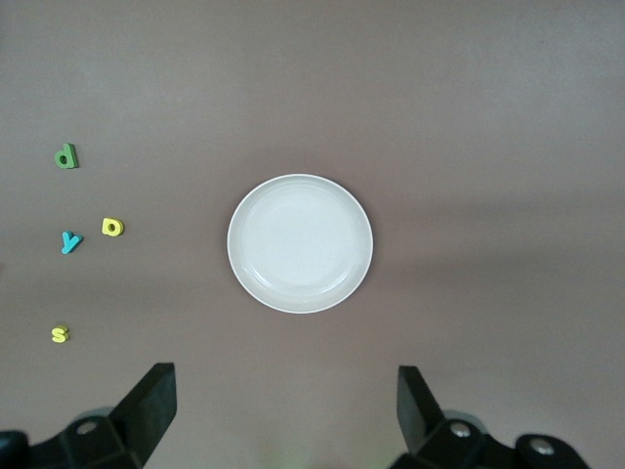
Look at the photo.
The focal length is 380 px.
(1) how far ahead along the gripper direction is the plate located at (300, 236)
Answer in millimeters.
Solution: 373
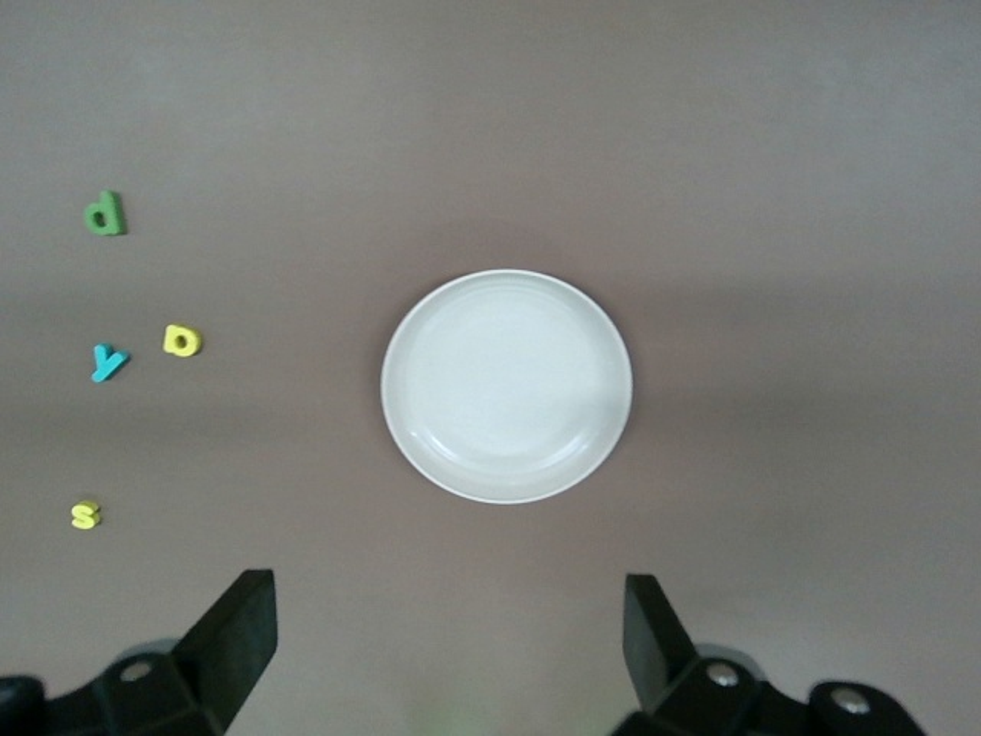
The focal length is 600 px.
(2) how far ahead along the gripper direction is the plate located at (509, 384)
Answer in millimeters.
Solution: 331
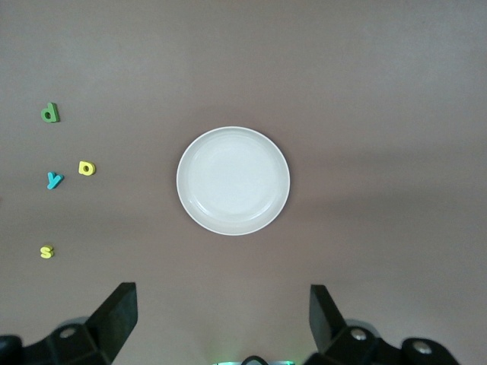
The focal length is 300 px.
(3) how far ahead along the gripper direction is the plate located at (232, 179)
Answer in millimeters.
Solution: 376
